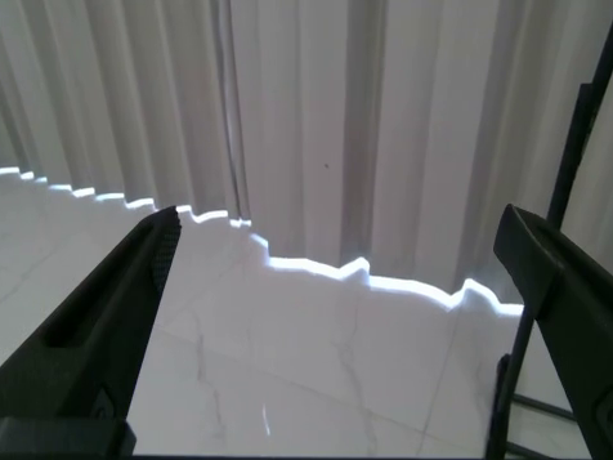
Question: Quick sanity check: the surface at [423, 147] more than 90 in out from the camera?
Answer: no

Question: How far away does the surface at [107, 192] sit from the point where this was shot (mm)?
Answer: 1956 mm.

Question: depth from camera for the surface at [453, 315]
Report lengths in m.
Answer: Approximately 1.235 m.

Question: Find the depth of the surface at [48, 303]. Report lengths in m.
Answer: About 1.320 m from the camera.

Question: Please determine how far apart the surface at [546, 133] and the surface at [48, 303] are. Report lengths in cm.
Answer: About 152.9 cm.

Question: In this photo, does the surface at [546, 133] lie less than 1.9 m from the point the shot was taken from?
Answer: yes

